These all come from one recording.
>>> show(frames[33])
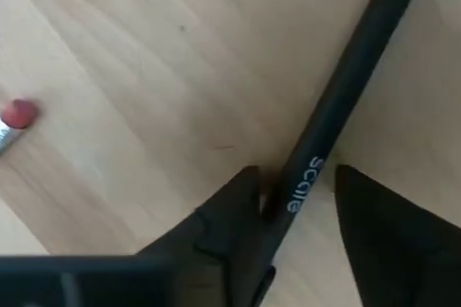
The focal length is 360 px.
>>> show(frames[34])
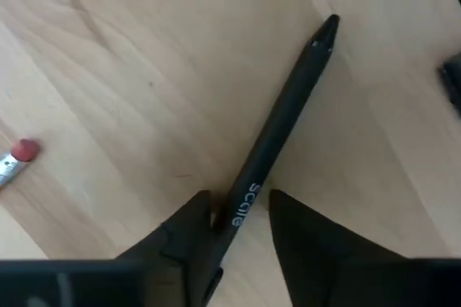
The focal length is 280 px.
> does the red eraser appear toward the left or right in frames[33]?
left
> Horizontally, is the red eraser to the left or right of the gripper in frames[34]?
left
